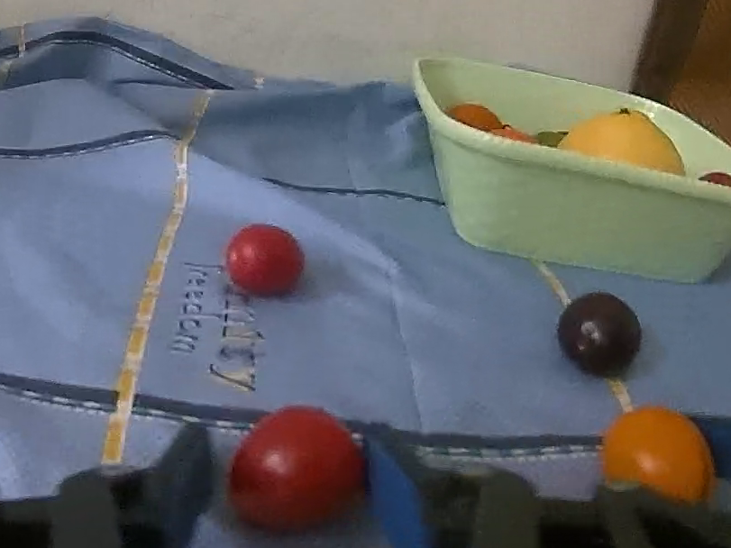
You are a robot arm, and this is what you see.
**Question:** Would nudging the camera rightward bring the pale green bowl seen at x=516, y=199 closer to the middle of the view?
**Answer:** yes

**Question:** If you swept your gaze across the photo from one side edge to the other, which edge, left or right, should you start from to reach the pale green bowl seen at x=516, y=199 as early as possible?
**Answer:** right

